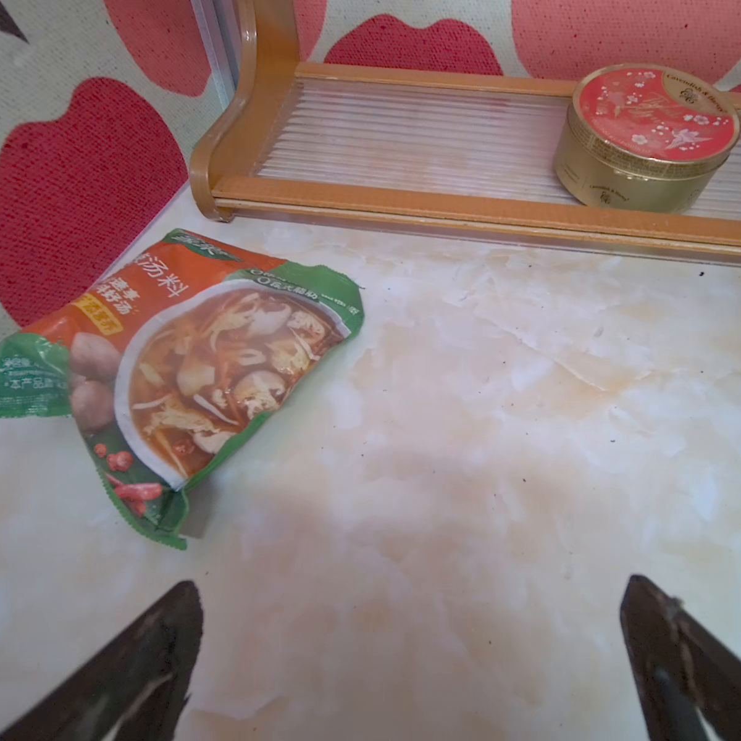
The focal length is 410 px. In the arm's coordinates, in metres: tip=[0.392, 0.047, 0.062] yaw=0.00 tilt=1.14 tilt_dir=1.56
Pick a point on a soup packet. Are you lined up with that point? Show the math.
Soup packet: at (175, 356)
Going straight down, the gripper lands at: (403, 634)
Error right in the image ≈ -0.095 m
Error up in the image ≈ 0.091 m
Image right, in the arm's axes = (cos(yaw), sin(yaw)) = (cos(0.00), sin(0.00)) = (1.000, 0.000)
Image up, in the arm's axes = (-sin(yaw), cos(yaw)) = (0.000, 1.000)
Move = error right · image right + error up · image up = -0.095 · (1.000, 0.000) + 0.091 · (0.000, 1.000) = (-0.095, 0.091) m
Goal = tip + move = (0.392, 0.047) + (-0.095, 0.091) = (0.297, 0.138) m
Length of the move = √((-0.095)² + 0.091²) = 0.132 m
Lined up (within 0.02 m)? 0.132 ≥ 0.02, so no
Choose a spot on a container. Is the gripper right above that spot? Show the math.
Container: at (653, 127)
Going straight down, the gripper lands at: (403, 634)
Error right in the image ≈ 0.147 m
Error up in the image ≈ 0.233 m
Image right, in the arm's axes = (cos(yaw), sin(yaw)) = (cos(0.00), sin(0.00)) = (1.000, 0.000)
Image up, in the arm's axes = (-sin(yaw), cos(yaw)) = (0.000, 1.000)
Move = error right · image right + error up · image up = 0.147 · (1.000, 0.000) + 0.233 · (0.000, 1.000) = (0.147, 0.233) m
Goal = tip + move = (0.392, 0.047) + (0.147, 0.233) = (0.539, 0.280) m
Length of the move = √(0.147² + 0.233²) = 0.275 m
Lined up (within 0.02 m)? 0.275 ≥ 0.02, so no
